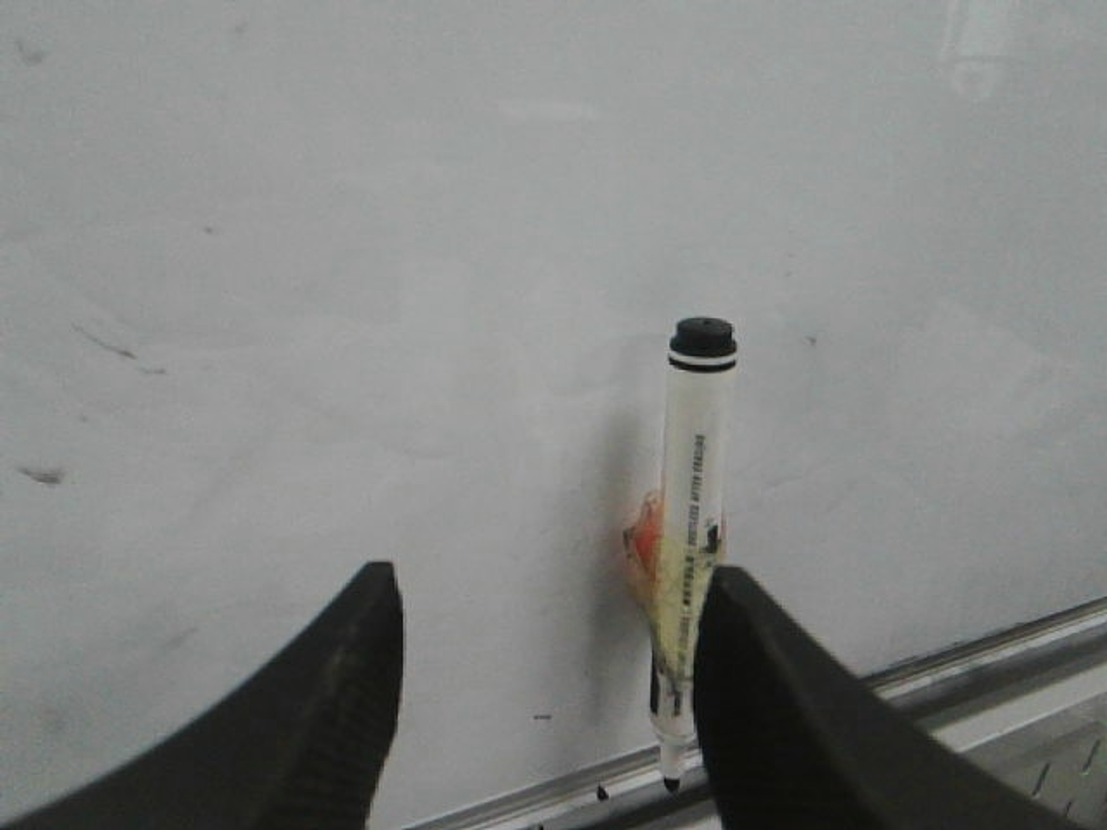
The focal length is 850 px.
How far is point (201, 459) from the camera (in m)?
0.15
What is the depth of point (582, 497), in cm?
19.3
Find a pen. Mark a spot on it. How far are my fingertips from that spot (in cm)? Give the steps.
Where the fingertips would meet: at (551, 622), depth ~ 11.6 cm
Pen: at (696, 502), depth ~ 19.6 cm
Forward = object depth - fingertip depth = 19.6 - 11.6 = 8.0 cm
Right of the fingertips ~ 3.3 cm
Down from the fingertips ~ -0.5 cm
Total distance = sqrt(forward**2 + right**2 + down**2) = sqrt(8.0**2 + 3.3**2 + (-0.5)**2) = 8.7 cm
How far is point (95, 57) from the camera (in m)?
0.14
